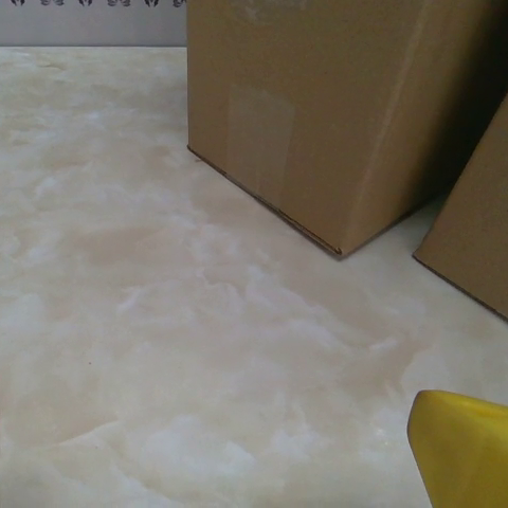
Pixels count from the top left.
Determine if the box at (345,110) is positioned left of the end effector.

No.

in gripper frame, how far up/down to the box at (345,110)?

Up: 5.1 cm.

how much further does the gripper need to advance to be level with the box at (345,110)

11.7 cm.

